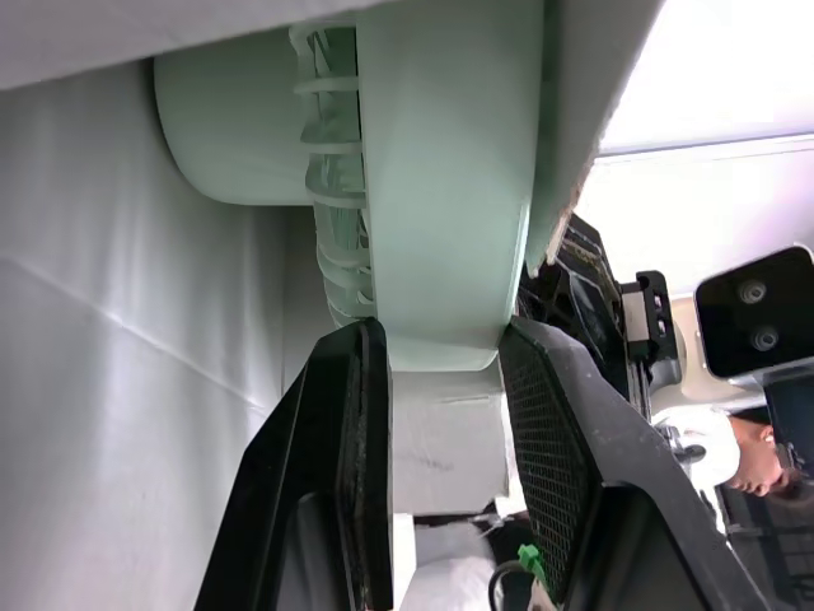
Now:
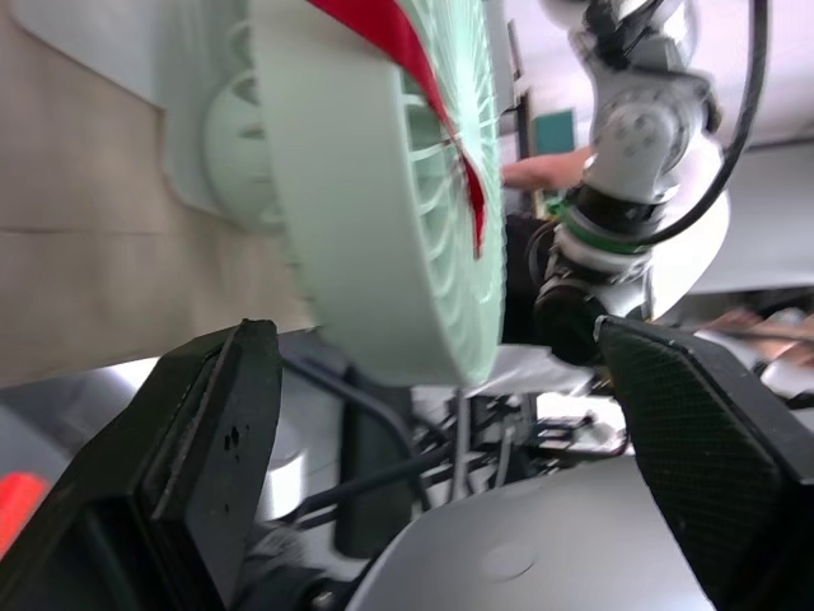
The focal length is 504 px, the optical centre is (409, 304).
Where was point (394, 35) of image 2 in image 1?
moved
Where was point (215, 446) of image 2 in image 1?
on the gripper
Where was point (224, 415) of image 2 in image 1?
on the gripper
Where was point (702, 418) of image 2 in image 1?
on the gripper
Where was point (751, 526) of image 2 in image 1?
on the gripper
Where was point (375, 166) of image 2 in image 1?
moved
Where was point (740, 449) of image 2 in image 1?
on the gripper
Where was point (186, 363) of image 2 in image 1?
on the gripper
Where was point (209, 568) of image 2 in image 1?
on the gripper
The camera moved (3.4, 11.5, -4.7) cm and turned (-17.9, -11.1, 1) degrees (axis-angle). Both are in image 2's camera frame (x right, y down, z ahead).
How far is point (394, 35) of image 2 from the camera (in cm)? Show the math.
Match in image 1: it moved, so can't triangulate
Depth ≈ 7.1 cm
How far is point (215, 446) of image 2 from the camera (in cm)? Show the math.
Match in image 1: it moves with the camera, so can't triangulate
Depth ≈ 6.5 cm
